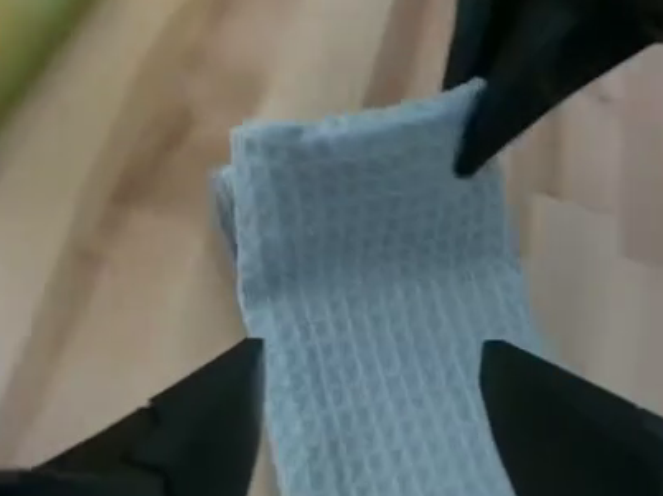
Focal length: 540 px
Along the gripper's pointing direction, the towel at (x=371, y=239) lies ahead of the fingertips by 85 millimeters.
